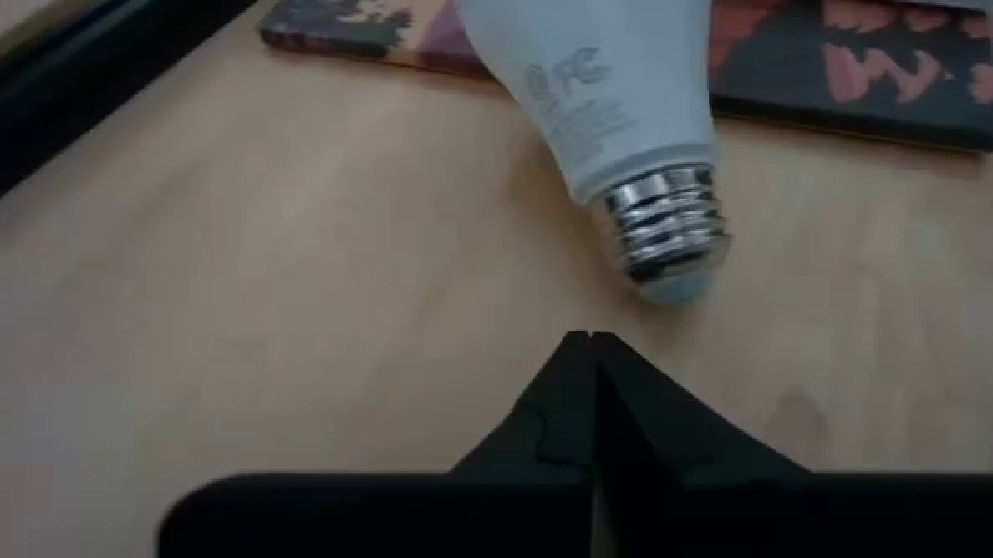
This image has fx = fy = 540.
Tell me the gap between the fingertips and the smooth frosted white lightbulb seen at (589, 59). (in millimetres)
I'd put it at 56 millimetres.
